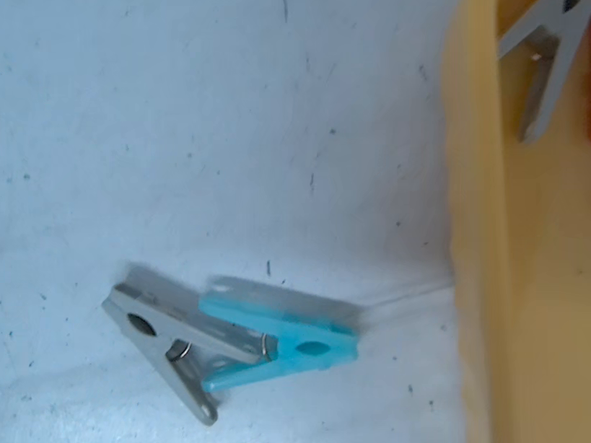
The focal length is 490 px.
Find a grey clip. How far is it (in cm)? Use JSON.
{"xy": [553, 27], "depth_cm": 15.0}
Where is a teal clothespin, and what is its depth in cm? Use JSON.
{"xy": [317, 345], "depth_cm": 17.2}
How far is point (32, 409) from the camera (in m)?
0.186
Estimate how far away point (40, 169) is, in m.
0.175
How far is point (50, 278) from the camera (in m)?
0.179
